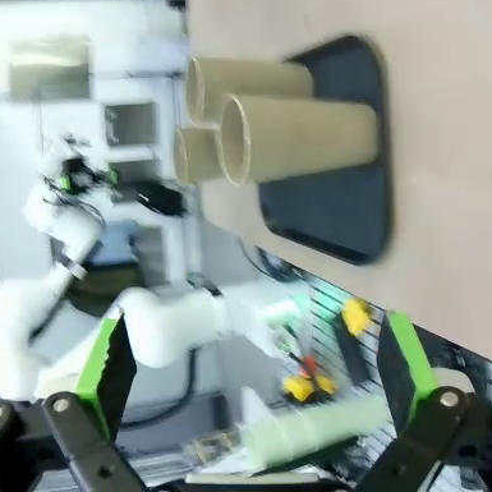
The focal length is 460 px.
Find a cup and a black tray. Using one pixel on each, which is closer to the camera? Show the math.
Cup: at (272, 139), depth ≈ 41.7 cm
Black tray: at (335, 211), depth ≈ 58.4 cm
Comparison: 41.7 < 58.4
Answer: cup
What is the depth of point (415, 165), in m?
0.43
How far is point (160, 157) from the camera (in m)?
4.32
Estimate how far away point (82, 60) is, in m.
3.99
